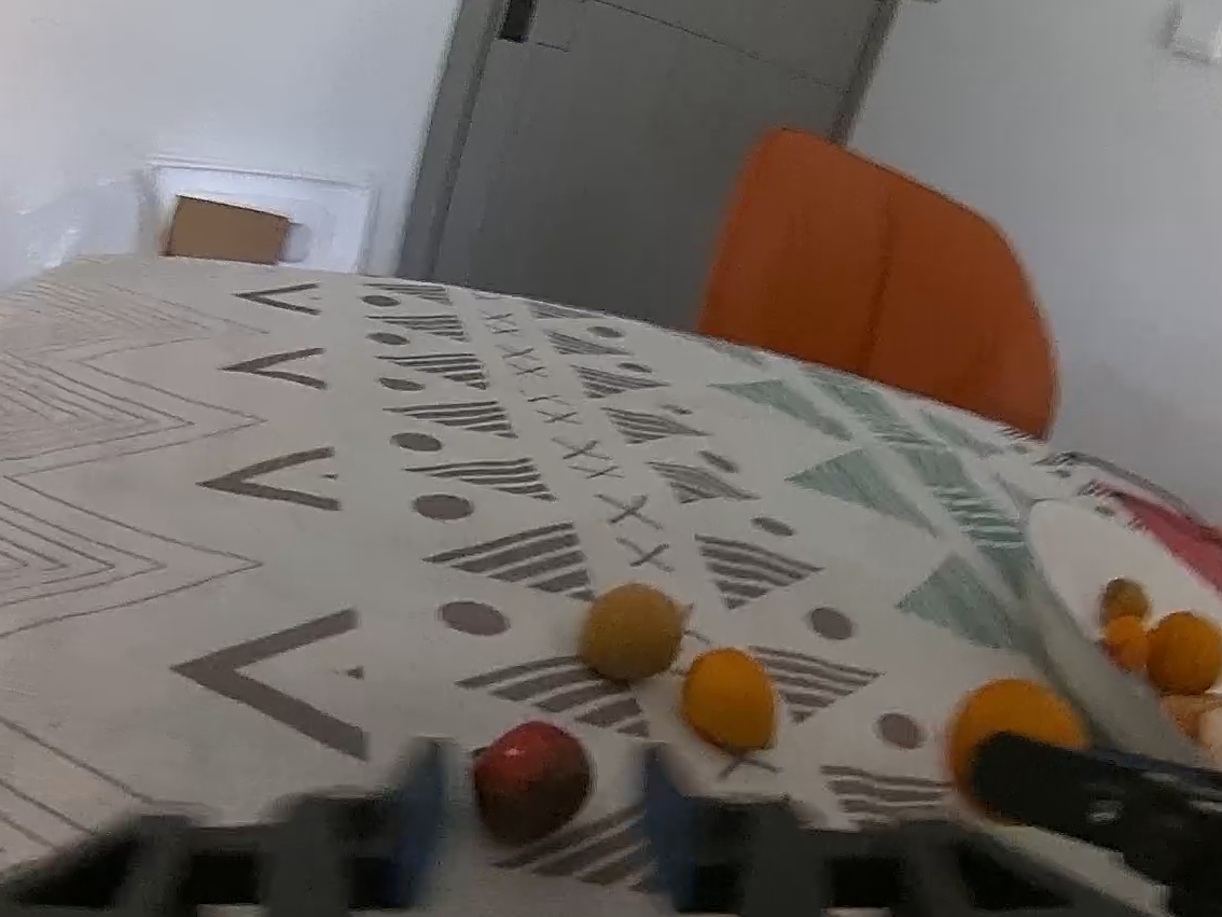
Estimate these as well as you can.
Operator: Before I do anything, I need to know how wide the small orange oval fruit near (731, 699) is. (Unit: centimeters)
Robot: roughly 2.5 cm
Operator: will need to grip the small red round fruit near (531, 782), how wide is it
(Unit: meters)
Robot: It measures about 0.025 m.
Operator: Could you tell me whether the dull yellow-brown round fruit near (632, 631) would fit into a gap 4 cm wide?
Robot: Yes.
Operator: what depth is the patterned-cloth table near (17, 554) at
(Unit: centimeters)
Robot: I'd estimate 17.8 cm.
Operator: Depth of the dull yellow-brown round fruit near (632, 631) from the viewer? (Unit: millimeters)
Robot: 202 mm, roughly.
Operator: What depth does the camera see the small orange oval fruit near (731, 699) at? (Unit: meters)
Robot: I'd say 0.195 m.
